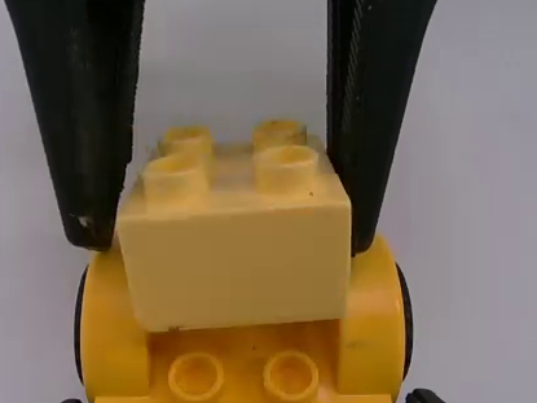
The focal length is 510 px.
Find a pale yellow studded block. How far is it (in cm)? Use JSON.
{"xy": [238, 255], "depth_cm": 7.5}
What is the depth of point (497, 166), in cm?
15.6
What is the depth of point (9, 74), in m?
0.182
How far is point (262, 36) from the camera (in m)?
0.201
